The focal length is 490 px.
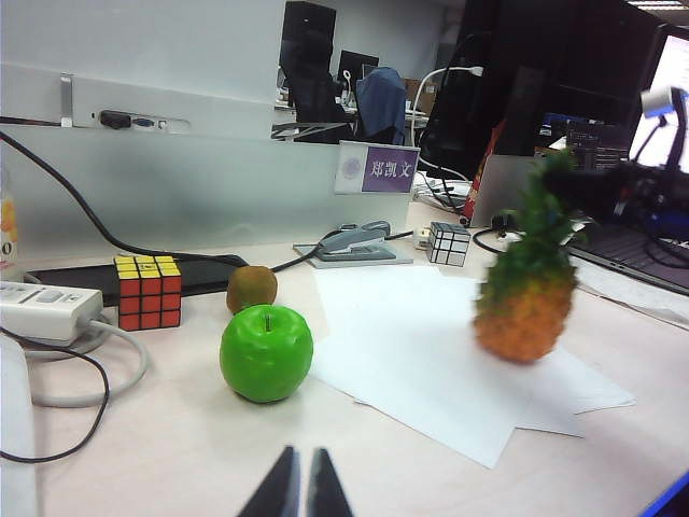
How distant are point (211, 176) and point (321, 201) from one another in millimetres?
189

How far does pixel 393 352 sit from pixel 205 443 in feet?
0.73

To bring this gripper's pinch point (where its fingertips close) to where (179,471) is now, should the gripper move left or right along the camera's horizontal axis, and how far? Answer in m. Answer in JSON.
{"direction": "left", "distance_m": 0.108}

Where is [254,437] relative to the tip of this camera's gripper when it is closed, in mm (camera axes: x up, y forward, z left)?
(-97, 276, 66)

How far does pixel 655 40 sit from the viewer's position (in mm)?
1110

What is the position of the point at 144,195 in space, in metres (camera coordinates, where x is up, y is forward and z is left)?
(0.086, 0.660, 0.281)

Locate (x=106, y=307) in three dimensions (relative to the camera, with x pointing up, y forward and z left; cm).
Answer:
(-5.0, 51.6, 26.0)

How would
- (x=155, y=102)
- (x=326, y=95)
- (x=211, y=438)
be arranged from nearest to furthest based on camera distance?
(x=211, y=438) → (x=155, y=102) → (x=326, y=95)

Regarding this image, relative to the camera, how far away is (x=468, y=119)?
3.733 feet

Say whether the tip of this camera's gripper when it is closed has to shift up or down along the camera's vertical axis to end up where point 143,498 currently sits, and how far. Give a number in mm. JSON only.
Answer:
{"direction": "down", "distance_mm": 111}

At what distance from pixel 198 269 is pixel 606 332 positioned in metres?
0.54

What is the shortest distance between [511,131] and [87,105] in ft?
2.96

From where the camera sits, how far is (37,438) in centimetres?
33.6

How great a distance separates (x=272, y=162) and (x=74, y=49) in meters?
0.31

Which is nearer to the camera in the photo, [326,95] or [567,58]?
[567,58]

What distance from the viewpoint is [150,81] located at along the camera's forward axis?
29.14 inches

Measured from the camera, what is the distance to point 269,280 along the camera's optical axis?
1.772ft

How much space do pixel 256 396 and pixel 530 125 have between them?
1.06 metres

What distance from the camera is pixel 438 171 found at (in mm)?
1217

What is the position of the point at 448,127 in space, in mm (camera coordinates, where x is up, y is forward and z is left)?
(316, 1171, -226)

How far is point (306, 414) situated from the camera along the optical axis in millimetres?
406

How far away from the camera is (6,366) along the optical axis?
0.35m

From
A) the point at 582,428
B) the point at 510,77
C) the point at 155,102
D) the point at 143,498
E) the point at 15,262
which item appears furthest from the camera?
the point at 510,77

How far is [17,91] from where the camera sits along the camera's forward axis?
0.68m

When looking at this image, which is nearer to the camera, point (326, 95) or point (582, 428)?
point (582, 428)

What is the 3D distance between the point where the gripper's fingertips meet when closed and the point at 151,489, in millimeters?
272
